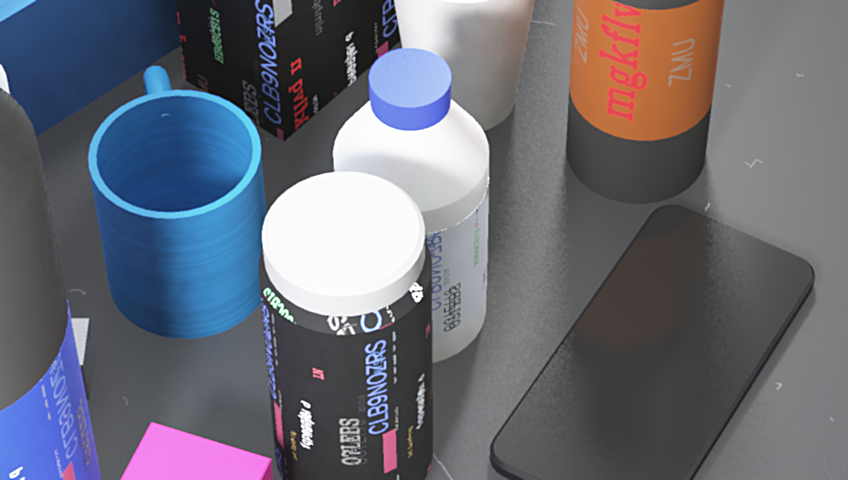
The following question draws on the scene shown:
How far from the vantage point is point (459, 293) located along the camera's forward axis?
38.04 inches

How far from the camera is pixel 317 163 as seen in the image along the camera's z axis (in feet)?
3.481

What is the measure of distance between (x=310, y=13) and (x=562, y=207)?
0.133 m

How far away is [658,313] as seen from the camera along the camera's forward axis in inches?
39.26

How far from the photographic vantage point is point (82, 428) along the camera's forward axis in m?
0.845

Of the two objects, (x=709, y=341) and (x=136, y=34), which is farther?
(x=136, y=34)

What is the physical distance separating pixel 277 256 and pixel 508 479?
161mm

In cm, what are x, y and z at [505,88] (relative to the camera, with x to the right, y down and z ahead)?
(3.5, -6.5, 105.6)

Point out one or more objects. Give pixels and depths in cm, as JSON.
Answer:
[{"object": "phone", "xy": [656, 356], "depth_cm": 98.3}, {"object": "mug", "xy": [180, 172], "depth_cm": 101.9}]

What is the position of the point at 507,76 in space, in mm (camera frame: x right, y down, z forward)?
(35, -69, 1049)

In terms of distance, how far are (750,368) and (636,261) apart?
2.72 inches

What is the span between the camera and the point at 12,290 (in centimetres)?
75.5

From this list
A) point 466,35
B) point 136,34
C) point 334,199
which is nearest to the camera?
point 334,199

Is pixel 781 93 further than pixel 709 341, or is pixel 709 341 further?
pixel 781 93

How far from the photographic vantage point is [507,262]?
3.364ft

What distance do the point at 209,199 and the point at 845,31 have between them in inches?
11.76

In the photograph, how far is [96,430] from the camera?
972mm

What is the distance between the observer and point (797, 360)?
99.2 centimetres
